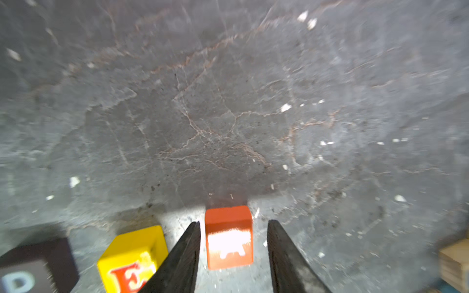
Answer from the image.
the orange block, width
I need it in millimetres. 29 mm.
